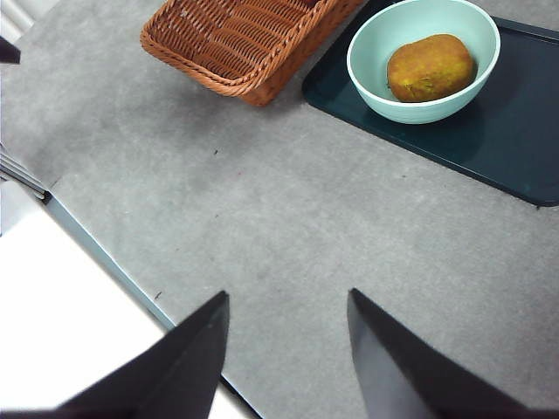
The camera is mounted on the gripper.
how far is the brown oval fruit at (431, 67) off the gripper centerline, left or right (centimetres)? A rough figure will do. right: 12 centimetres
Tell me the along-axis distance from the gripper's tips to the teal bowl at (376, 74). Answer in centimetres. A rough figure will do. 29 centimetres
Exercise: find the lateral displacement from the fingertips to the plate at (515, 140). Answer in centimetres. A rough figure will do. right: 19 centimetres
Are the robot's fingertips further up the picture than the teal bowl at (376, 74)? no
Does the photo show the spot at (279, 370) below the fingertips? yes
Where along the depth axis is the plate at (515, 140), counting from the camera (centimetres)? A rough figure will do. 33 centimetres
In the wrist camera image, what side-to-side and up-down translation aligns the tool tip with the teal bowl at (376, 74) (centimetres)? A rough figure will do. right: 9 centimetres / up: 5 centimetres
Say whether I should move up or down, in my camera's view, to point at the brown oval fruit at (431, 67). up
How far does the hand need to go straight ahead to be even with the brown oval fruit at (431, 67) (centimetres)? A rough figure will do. 25 centimetres
